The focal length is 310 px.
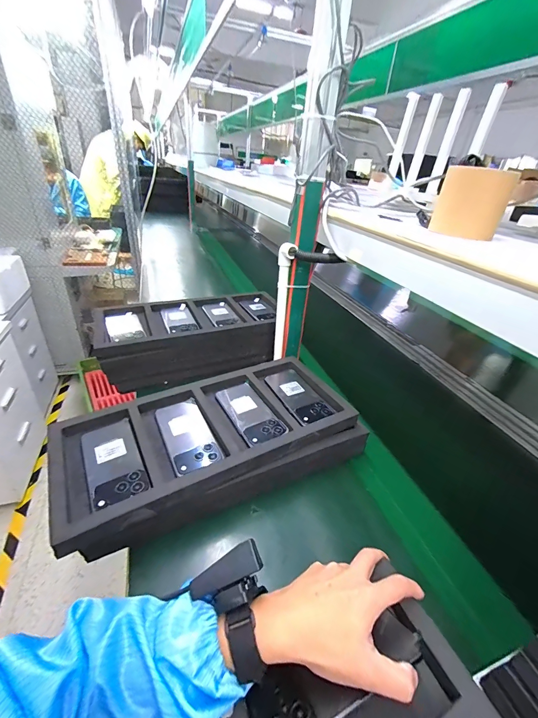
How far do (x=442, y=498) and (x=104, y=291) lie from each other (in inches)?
92.18

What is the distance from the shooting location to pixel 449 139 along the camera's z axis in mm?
571

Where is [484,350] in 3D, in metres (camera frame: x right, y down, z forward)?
(1.025, -0.041, 1.470)

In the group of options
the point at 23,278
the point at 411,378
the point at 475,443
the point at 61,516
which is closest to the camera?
the point at 61,516

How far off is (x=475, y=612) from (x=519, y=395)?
0.83 m

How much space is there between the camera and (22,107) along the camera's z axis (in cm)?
129.4

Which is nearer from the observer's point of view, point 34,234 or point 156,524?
point 156,524

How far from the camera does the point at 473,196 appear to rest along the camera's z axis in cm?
38.8

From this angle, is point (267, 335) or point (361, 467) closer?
point (361, 467)

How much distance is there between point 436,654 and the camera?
29.9cm

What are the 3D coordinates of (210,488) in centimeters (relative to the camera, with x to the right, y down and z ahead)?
(-8.2, 18.2, 43.6)

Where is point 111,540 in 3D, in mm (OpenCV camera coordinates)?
(-200, 231, 393)

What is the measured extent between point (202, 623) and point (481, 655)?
0.34 m

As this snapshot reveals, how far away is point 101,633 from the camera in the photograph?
0.27m

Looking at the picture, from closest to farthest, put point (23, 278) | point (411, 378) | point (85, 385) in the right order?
1. point (411, 378)
2. point (23, 278)
3. point (85, 385)

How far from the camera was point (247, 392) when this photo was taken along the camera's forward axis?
23.03 inches

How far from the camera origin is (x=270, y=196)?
1.79m

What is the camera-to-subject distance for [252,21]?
5.478 ft

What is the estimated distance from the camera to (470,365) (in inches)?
60.08

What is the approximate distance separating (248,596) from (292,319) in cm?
50.0

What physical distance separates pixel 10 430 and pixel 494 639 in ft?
4.79

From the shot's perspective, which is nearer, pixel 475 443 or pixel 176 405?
pixel 176 405

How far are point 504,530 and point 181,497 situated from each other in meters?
0.55
